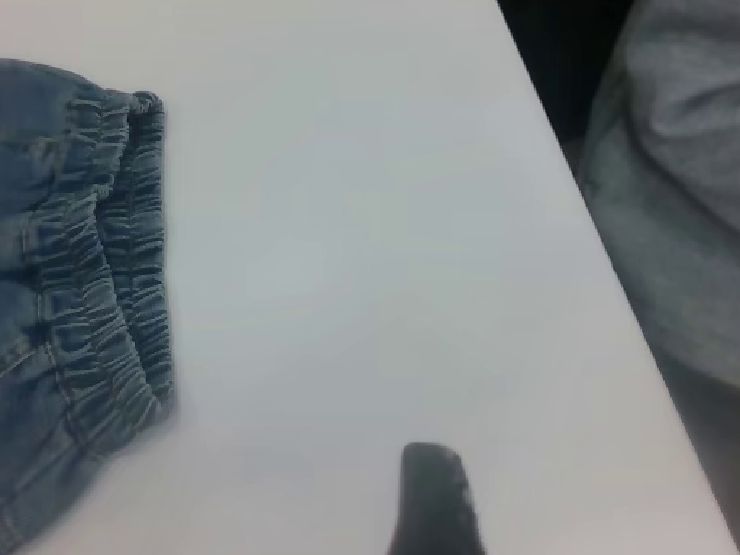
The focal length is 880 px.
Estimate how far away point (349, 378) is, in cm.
45.0
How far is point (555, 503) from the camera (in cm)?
40.5
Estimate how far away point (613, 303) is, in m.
0.455
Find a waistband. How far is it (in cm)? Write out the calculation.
Pixel: (112, 261)
Edge pixels: (38, 271), (161, 267)
Apparent size = sqrt((161 - 38)^2 + (271 - 267)^2) = 123 px
Real size: about 6.7 cm
Distance from the camera = focal length * real size / apparent size = 880 * 6.7 / 123 = 47.9 cm
